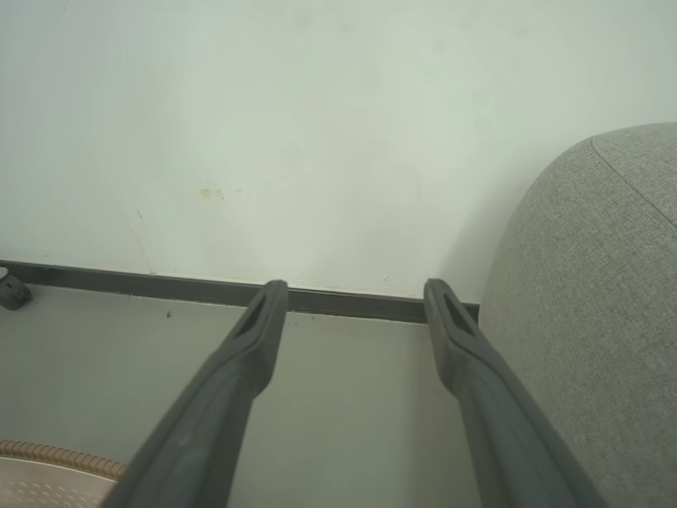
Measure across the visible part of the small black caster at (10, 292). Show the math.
True size: about 5.4 cm
Edges: (1, 279), (20, 307)
Size in the image = sqrt((20 - 1)^2 + (307 - 279)^2) = 34 px
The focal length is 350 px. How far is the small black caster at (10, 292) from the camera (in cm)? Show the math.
Distance = focal length * true size / size in the image = 350 * 5.4 / 34 = 55.6 cm
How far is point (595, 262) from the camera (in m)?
0.189
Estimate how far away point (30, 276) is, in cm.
60.3
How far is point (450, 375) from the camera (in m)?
0.087
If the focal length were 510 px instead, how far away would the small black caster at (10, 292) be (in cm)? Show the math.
Distance = focal length * true size / size in the image = 510 * 5.4 / 34 = 81.0 cm
